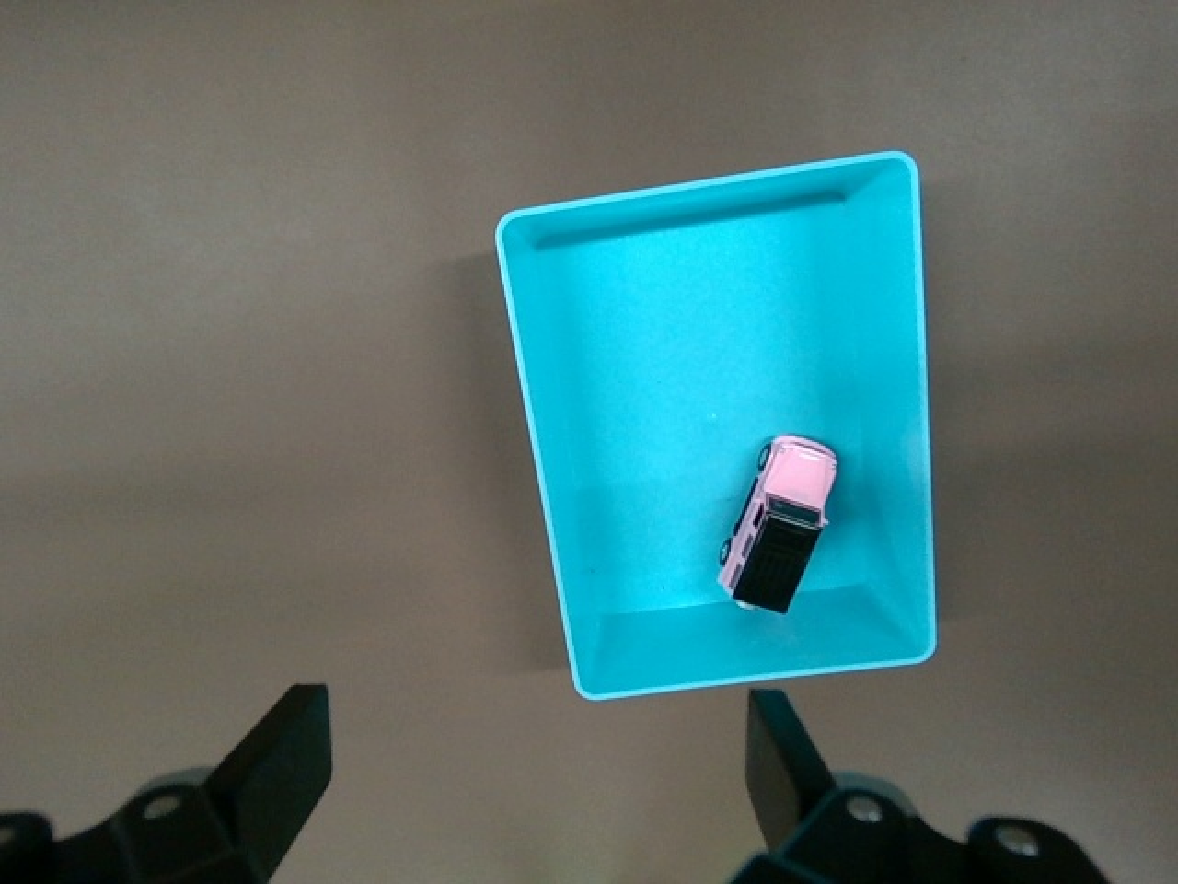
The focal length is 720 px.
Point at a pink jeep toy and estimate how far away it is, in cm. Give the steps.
Position in the image: (766, 551)
Edges: (744, 605), (812, 440)
Span in the image = √((812 − 744)² + (605 − 440)²) = 178 px
Real span ≈ 12.8 cm
Distance = focal length × real span / span in the image = 720 × 12.8 / 178 = 51.8 cm
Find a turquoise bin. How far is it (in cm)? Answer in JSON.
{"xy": [696, 321], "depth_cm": 51.6}
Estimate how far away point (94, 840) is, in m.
0.104
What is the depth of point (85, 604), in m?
0.590
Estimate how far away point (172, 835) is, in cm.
9.9
